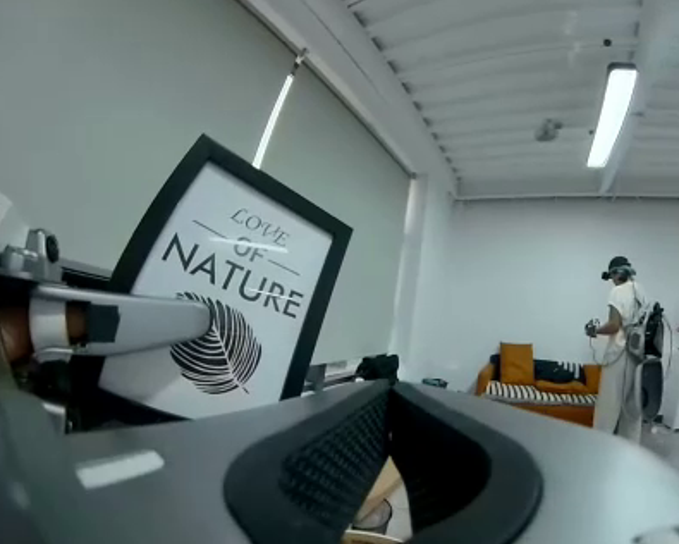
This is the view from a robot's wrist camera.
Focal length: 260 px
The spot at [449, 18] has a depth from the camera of 114.6 centimeters.
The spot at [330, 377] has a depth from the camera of 215.5 centimeters.
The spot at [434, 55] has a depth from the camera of 150.1 centimeters.
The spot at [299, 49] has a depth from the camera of 142.4 centimeters.
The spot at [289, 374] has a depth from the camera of 19.1 centimeters.
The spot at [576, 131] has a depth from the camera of 162.8 centimeters.
